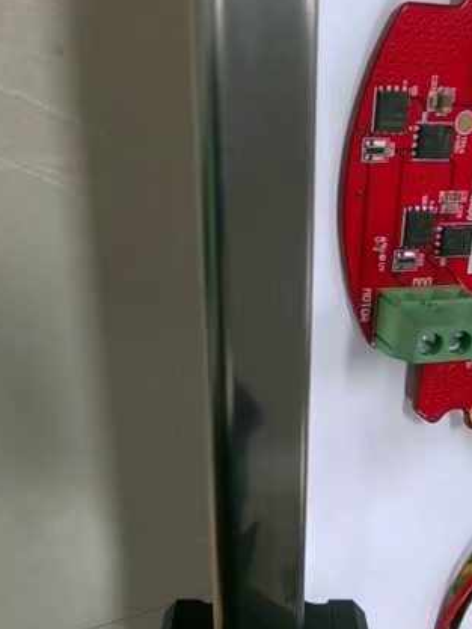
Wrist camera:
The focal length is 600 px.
Prompt: Is the camera more than 6 inches away from the round red circuit board at <447, 193>?
A) No
B) Yes
Response: A)

Prompt: Range to pixel <125, 335>?
A) 3 inches
B) 4 inches
Response: B)

Prompt: Checking: how far is pixel <422, 156> from my camera right now?
A) 3 inches
B) 1 inch
C) 4 inches
Response: C)

Prompt: So how far away from us is pixel <23, 472> in this picture?
A) 2 inches
B) 4 inches
Response: B)

Prompt: Please report the distance between the lens and pixel <36, 80>.
A) 3 inches
B) 2 inches
Response: A)

Prompt: Do you think pixel <119, 59> or pixel <160, 408> is closer to the camera?
A) pixel <160, 408>
B) pixel <119, 59>
Response: B)

Prompt: I want to know how far pixel <121, 154> is from the camera.
A) 4 inches
B) 6 inches
C) 11 inches
Response: A)

Prompt: How far is it from pixel <23, 472> over to pixel <121, 154> in inches? No need to be exact.
Response: 2 inches

